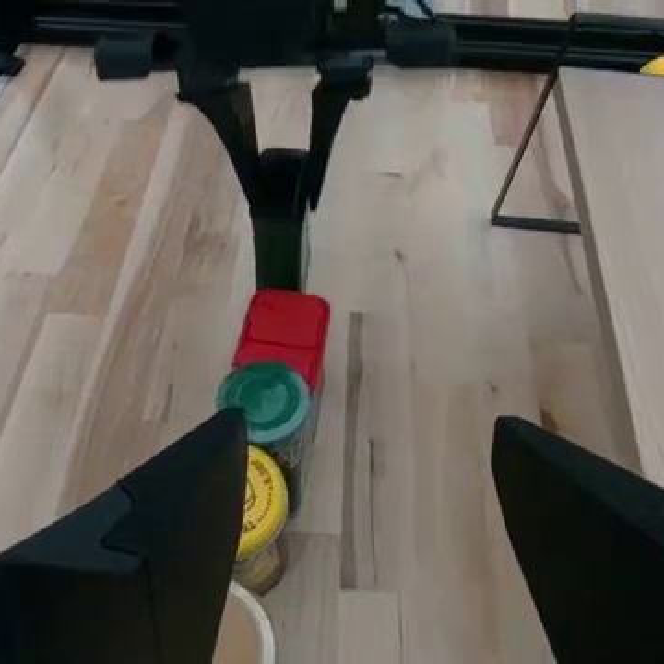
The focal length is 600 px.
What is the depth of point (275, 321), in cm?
34.0
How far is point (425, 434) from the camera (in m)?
0.394
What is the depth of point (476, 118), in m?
0.583
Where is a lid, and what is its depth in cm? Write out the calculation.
Position in the image: (264, 517)
Opposite edges: (259, 551), (270, 459)
Apparent size = sqrt((270 - 259)**2 + (551 - 459)**2) = 93 px
True size ~ 3.9 cm
Distance from the camera = focal length * true size / apparent size = 600 * 3.9 / 93 = 25.2 cm
